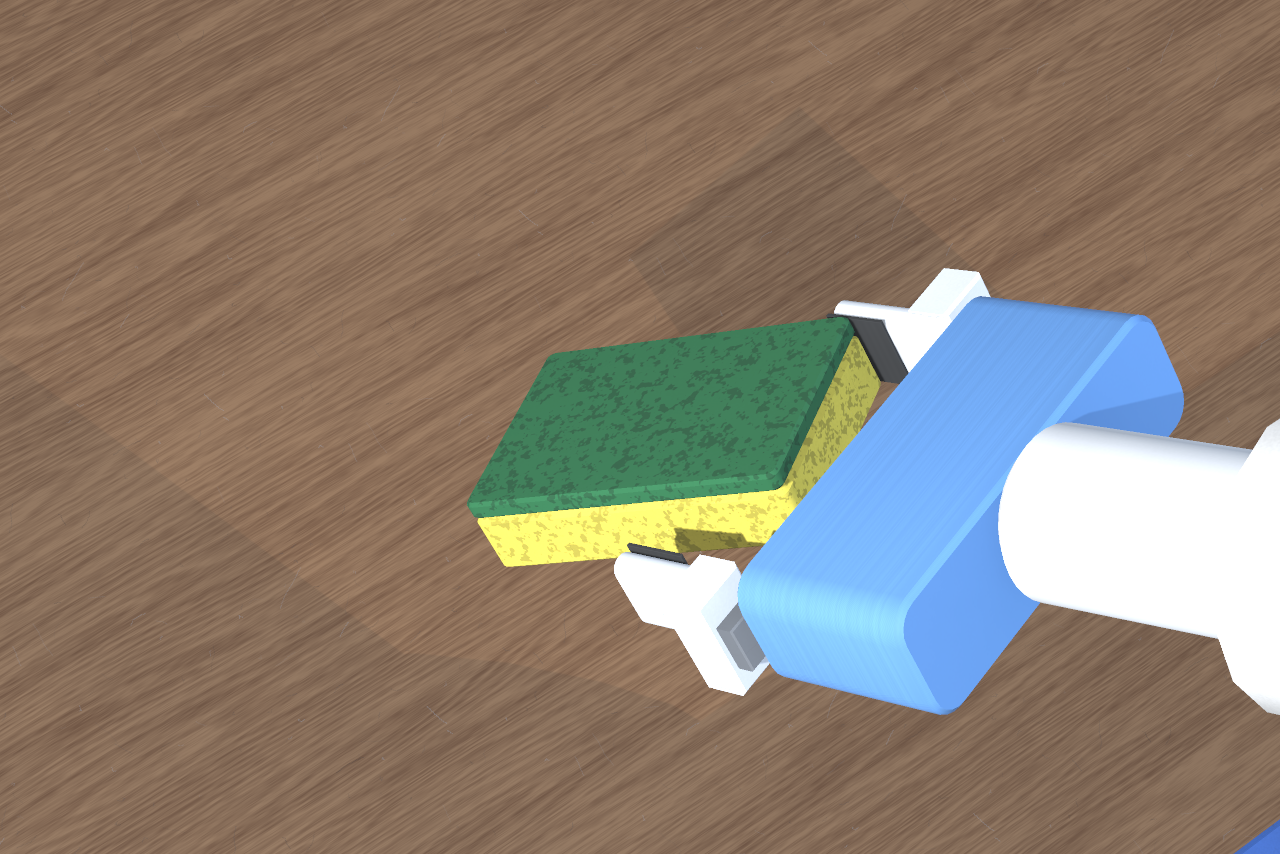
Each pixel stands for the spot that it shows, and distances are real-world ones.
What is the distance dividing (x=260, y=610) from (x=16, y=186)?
0.331 metres

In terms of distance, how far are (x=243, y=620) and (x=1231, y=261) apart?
73.3cm

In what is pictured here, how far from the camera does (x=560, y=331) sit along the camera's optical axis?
6.885 ft

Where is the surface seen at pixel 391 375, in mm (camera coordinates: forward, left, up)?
(2066, 162, 34)

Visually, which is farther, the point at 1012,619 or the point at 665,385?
the point at 665,385

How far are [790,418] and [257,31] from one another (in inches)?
52.49

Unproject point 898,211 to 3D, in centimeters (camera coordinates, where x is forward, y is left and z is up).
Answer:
(217.6, -17.7, 14.8)

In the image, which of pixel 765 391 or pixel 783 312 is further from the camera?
pixel 783 312

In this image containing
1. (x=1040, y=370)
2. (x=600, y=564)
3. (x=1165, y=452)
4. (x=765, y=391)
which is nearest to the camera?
(x=1165, y=452)

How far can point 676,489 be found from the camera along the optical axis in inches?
34.44

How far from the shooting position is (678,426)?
89.5 cm

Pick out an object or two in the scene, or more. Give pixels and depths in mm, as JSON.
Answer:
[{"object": "sponge", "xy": [673, 442], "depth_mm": 890}]

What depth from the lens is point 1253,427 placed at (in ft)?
7.082

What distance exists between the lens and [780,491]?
0.862m

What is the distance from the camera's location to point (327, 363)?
2062mm

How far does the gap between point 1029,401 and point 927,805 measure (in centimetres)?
122.1

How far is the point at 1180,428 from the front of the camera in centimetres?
214.9

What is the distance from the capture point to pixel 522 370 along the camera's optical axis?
208.3cm
